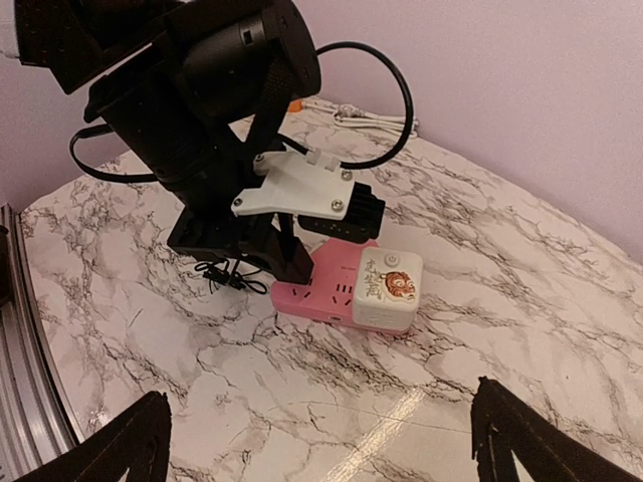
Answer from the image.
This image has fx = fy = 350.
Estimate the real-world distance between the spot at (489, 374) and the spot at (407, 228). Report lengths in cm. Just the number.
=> 22
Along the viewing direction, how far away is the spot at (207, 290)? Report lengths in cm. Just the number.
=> 39
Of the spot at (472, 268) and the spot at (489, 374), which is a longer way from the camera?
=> spot at (472, 268)
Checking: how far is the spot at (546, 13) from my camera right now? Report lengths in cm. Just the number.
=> 36
